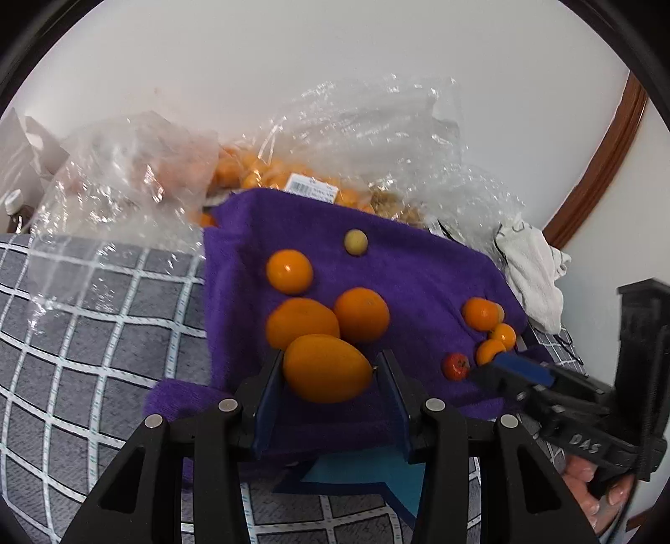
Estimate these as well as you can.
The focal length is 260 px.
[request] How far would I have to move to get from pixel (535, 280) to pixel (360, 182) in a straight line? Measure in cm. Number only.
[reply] 31.3
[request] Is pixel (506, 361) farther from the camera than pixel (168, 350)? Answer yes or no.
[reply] Yes.
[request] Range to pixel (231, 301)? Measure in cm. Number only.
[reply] 13.2
